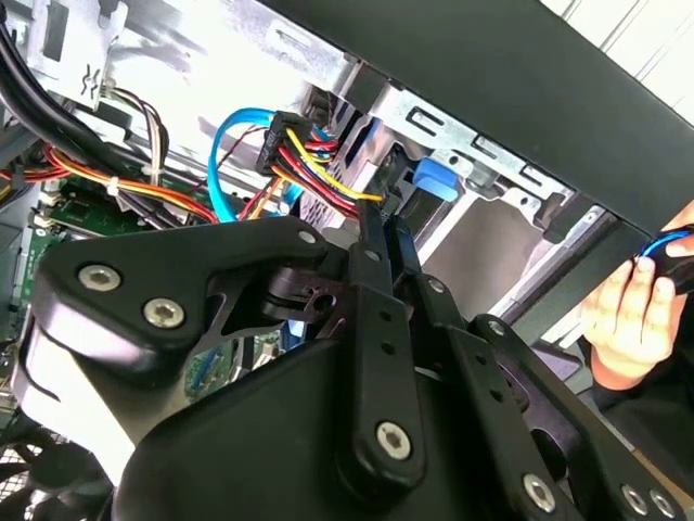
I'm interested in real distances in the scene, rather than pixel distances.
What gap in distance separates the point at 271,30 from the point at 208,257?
0.221 ft

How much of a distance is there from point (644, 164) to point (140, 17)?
27.2 cm

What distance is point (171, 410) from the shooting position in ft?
0.226

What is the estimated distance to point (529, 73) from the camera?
0.405 ft

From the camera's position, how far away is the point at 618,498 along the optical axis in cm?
7.6

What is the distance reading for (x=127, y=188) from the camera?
8.23 inches

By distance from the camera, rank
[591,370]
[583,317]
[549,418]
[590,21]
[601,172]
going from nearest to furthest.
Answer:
1. [549,418]
2. [601,172]
3. [590,21]
4. [583,317]
5. [591,370]

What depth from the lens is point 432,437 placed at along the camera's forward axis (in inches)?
3.06

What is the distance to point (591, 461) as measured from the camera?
0.085 metres

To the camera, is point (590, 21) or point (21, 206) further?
point (21, 206)

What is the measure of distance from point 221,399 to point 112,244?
0.035 meters

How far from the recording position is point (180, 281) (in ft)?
0.256

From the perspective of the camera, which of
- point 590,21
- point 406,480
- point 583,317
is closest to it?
point 406,480

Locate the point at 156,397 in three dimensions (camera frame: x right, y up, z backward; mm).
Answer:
(-31, -23, -70)

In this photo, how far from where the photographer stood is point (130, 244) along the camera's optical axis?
79 mm

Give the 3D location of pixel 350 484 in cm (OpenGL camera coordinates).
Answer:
(0.1, -3.3, -6.2)

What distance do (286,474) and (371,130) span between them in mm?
153

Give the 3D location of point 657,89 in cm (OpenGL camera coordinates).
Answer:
(22.8, 12.3, -31.0)

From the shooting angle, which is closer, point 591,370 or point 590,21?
point 590,21

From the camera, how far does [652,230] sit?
0.161 m

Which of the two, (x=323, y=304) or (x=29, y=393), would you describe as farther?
(x=323, y=304)

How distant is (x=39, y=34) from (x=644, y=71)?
37.2cm
